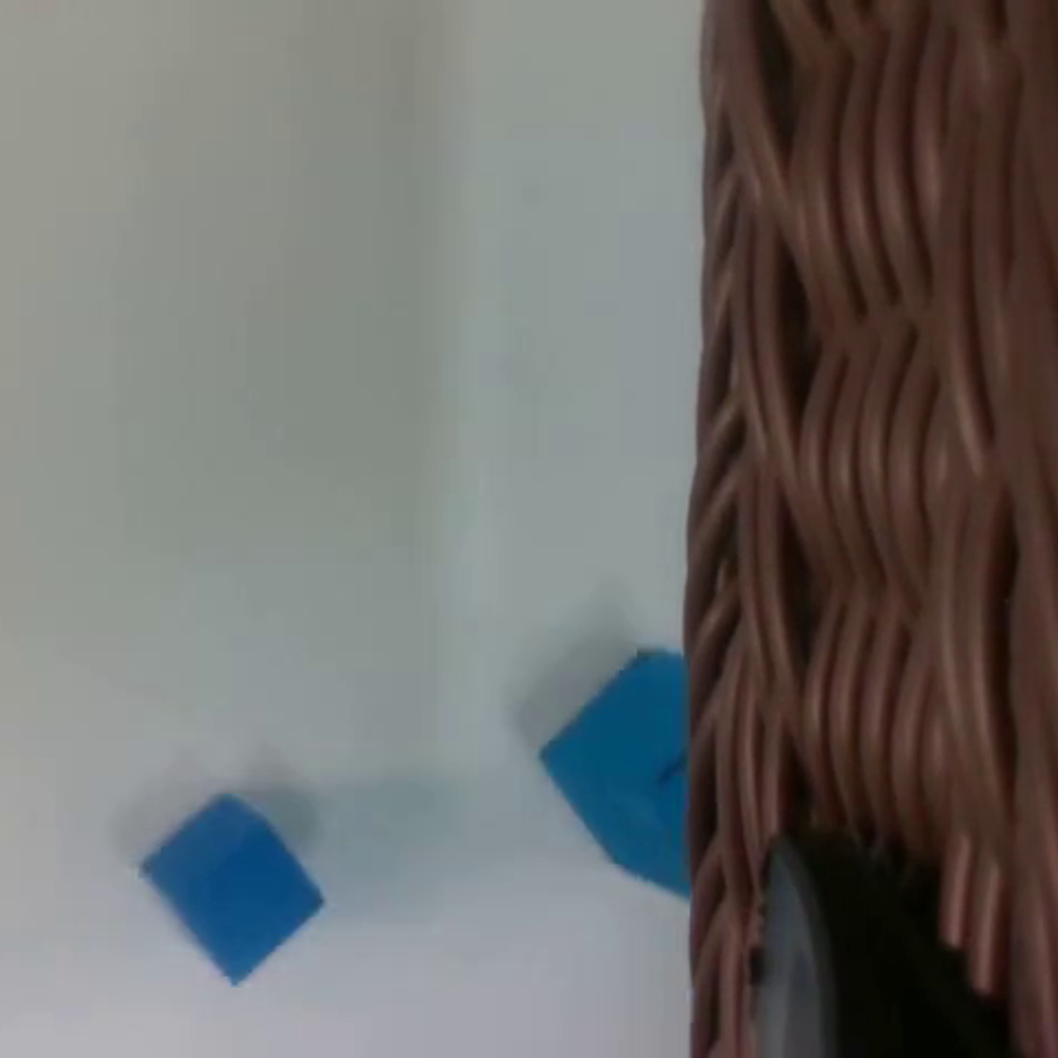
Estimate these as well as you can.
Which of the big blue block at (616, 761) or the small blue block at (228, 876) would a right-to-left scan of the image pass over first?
The big blue block
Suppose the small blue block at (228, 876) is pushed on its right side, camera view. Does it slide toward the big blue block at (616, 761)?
No
